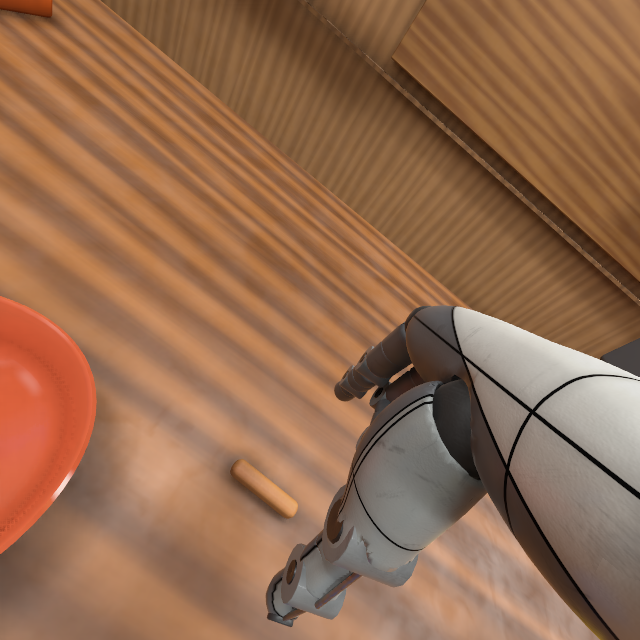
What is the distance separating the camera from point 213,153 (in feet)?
1.652

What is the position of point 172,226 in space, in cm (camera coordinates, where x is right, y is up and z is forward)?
(-16.6, 10.5, 36.4)

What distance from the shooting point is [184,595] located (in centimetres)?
19.2

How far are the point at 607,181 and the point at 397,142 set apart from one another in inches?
27.33

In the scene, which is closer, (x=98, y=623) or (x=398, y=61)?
(x=98, y=623)

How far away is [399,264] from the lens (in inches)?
25.00

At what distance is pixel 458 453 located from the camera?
0.076m

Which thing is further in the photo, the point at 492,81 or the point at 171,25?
the point at 171,25

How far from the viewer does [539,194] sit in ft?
3.785

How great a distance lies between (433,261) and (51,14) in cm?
130.6

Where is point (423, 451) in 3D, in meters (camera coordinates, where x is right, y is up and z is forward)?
(0.025, -0.032, 0.078)

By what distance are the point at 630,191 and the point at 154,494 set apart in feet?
4.855

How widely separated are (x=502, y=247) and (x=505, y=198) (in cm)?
19.1

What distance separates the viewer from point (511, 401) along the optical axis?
0.065 meters

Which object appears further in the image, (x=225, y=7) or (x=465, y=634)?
(x=225, y=7)

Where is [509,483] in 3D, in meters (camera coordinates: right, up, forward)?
(0.034, -0.030, 0.059)

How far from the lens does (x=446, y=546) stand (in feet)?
1.019

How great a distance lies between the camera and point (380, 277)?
560 millimetres

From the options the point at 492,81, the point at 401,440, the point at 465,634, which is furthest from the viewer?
the point at 492,81

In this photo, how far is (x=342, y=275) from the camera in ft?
1.632

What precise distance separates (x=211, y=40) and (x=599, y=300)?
1.806m

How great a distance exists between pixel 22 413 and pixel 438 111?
134.2 centimetres

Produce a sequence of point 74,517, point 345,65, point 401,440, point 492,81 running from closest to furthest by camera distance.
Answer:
point 401,440
point 74,517
point 492,81
point 345,65
